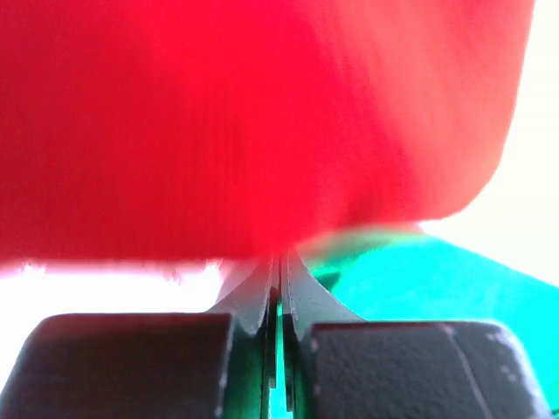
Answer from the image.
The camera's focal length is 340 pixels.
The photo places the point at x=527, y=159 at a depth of 20 cm.
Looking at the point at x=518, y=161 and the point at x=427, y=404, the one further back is the point at x=518, y=161.
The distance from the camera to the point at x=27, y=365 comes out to 3 cm.
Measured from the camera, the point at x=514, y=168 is 20 cm away.
